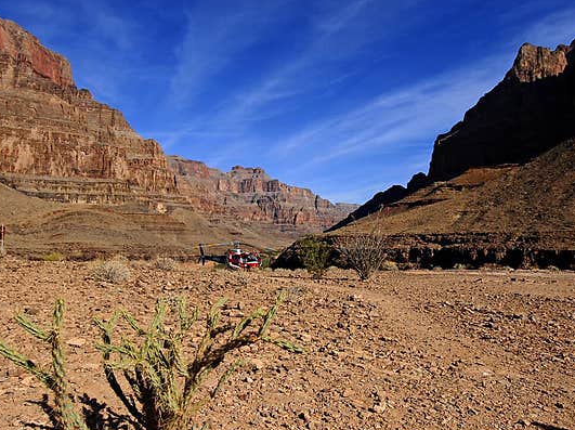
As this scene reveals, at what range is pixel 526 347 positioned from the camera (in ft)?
20.4

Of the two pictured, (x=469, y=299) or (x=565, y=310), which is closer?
(x=565, y=310)

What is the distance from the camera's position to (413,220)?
49342 millimetres

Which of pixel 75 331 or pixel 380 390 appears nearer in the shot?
pixel 380 390

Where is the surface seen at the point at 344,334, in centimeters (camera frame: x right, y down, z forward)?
(92, 191, 618)

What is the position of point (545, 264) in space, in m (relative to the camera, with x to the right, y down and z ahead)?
(16.26, 3.21, 24.44)

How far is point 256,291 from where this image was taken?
27.3ft

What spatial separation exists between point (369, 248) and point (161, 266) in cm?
802

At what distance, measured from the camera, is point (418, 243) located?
3541 cm

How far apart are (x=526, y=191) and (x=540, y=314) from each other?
121ft

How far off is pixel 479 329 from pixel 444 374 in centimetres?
284

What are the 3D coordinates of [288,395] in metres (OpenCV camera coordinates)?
(0.02, 1.90, 4.01)

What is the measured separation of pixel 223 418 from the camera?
3.48 meters

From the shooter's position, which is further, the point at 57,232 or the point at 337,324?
the point at 57,232

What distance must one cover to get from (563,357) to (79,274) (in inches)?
373

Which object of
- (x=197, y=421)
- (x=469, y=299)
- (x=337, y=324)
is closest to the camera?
(x=197, y=421)

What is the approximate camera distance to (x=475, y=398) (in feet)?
13.8

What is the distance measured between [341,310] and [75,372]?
449cm

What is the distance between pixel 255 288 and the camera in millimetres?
8571

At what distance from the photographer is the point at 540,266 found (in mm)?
24435

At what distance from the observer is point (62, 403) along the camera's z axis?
2.23 m

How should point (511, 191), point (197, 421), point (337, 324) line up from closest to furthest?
point (197, 421), point (337, 324), point (511, 191)

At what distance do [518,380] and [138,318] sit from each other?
5.57 m
